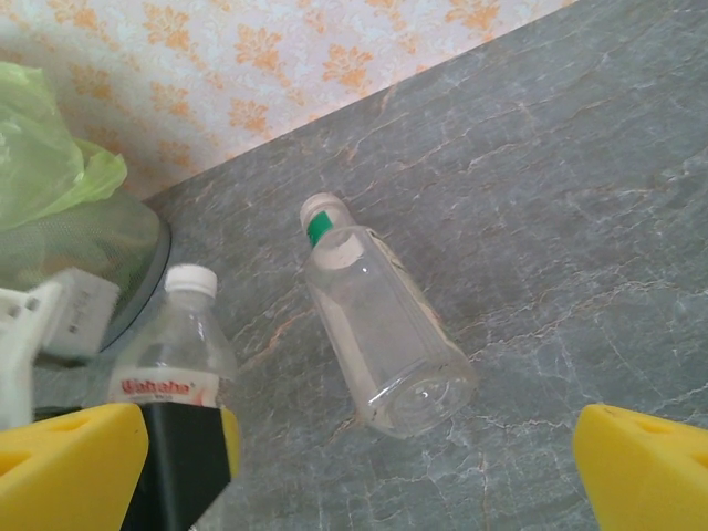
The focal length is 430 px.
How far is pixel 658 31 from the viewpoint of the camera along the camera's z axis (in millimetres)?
318

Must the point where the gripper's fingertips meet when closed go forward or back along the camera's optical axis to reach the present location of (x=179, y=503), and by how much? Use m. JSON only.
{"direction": "forward", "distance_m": 0.092}

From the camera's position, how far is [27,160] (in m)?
0.383

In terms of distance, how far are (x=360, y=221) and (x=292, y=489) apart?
0.215 metres

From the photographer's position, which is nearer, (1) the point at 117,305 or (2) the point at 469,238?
(2) the point at 469,238

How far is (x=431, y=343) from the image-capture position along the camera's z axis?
0.711 feet

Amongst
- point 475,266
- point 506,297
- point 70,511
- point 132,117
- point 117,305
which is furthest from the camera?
point 132,117

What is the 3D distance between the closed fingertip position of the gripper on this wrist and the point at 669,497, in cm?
5.5

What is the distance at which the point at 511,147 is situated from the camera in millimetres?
334

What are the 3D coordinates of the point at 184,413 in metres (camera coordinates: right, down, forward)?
(-0.080, 0.069, 0.197)

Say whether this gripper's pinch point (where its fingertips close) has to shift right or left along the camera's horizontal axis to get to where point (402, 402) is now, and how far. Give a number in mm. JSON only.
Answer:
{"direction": "right", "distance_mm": 22}

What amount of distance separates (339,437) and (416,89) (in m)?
0.337

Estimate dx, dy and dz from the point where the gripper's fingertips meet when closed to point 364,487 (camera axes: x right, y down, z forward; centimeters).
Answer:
(0.3, 10.2, 16.8)

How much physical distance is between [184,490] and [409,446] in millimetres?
130

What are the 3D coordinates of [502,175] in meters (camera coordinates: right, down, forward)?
(0.109, -0.065, 0.326)

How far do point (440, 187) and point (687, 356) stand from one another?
20.2 centimetres

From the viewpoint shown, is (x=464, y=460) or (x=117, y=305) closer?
(x=464, y=460)

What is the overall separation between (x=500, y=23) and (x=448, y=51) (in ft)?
0.176

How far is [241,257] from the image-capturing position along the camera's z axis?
17.71 inches

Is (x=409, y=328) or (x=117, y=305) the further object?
(x=117, y=305)

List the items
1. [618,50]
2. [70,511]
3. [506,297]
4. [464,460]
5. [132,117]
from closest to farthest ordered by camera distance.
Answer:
1. [70,511]
2. [464,460]
3. [506,297]
4. [618,50]
5. [132,117]

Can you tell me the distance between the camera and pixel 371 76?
468mm

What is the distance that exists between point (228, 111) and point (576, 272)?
437mm

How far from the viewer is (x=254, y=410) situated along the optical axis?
0.337m

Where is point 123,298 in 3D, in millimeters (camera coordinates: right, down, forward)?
(-268, 41, 490)

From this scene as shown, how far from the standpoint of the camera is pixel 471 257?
304 mm

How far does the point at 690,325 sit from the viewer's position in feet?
0.709
